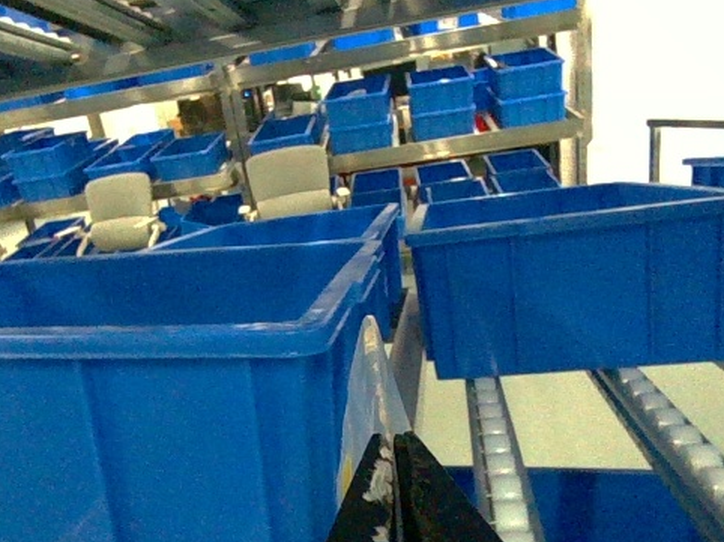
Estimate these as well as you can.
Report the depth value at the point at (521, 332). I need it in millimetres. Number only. 667
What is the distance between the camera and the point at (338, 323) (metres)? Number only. 0.333
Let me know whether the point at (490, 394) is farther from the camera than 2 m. no
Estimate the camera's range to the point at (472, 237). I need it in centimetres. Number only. 63.9
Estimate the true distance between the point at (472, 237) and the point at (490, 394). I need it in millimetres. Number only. 165
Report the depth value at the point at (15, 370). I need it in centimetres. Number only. 33.6
